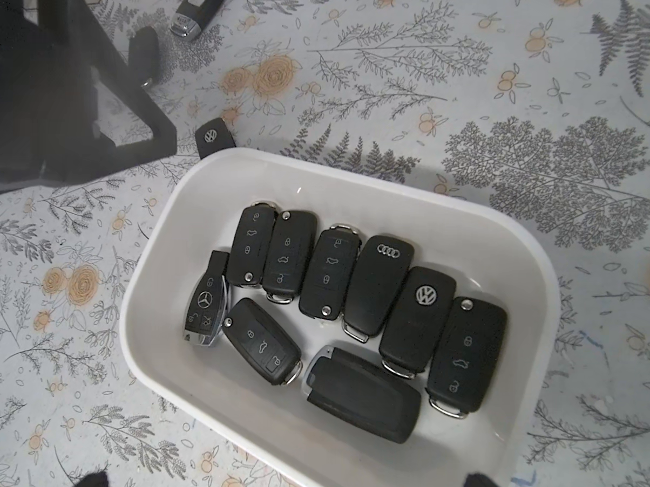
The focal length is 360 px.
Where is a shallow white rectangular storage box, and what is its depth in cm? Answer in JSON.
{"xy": [395, 486], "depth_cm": 21.6}
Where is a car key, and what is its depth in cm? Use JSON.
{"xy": [474, 329], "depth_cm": 22.3}
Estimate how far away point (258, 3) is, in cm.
37.9
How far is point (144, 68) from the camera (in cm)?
39.6
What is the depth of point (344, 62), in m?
0.33
